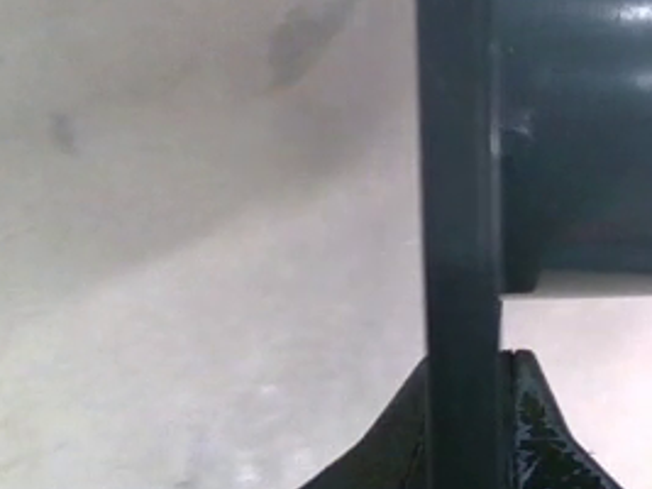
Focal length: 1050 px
Tell me if the point at (120, 235) is nearer to the camera than 10 cm.
A. Yes
B. No
=> B
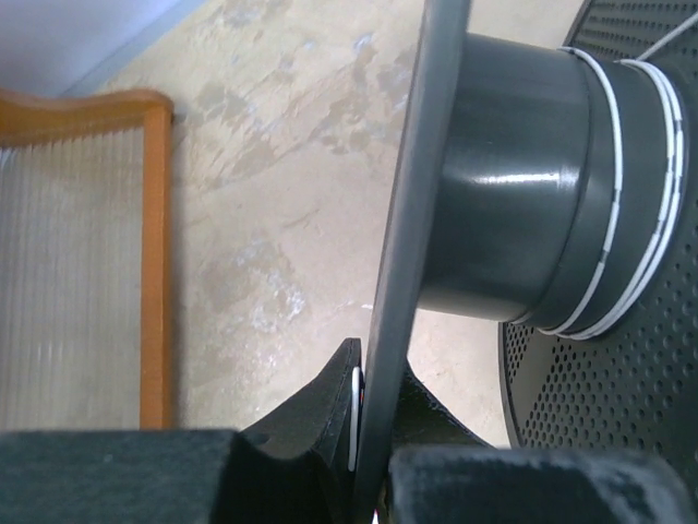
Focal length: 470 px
Tell me if the point at (8, 333) is nearer to the camera than 80 cm.
A. Yes
B. No
=> A
